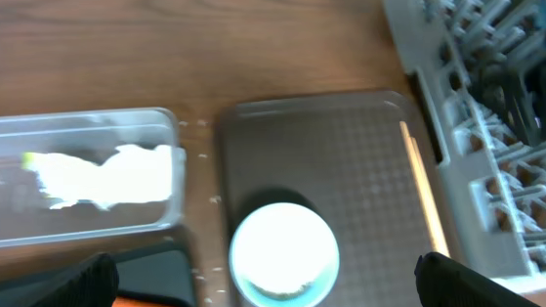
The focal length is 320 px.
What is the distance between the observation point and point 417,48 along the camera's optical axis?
466mm

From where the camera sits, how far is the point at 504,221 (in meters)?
0.36

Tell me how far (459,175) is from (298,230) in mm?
219

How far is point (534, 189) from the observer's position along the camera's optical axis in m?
0.43

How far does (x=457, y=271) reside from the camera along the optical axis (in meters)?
0.08

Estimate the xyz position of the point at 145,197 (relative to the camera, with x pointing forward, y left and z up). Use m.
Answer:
(0.381, 0.155, -0.054)

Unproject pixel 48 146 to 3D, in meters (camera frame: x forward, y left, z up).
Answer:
(0.384, 0.277, 0.009)

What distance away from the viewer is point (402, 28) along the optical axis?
0.50 meters

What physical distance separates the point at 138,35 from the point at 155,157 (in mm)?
218

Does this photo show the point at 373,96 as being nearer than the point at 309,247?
No

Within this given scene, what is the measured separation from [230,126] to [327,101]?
5.86 inches

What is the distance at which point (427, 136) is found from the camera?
459mm

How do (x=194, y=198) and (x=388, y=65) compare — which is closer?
(x=194, y=198)

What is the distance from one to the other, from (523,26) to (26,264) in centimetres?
70.8

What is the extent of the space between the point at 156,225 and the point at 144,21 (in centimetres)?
34.5

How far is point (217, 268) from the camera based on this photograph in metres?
0.39

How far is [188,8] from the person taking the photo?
1.671 feet

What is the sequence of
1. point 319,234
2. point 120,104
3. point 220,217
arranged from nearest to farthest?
point 319,234, point 220,217, point 120,104

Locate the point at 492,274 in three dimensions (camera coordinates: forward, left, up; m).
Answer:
(0.368, -0.256, -0.141)

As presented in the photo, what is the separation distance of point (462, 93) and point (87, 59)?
522 mm

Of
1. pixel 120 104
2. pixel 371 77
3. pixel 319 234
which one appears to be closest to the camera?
pixel 319 234

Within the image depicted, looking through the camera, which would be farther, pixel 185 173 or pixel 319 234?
pixel 185 173

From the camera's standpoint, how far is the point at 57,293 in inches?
2.68
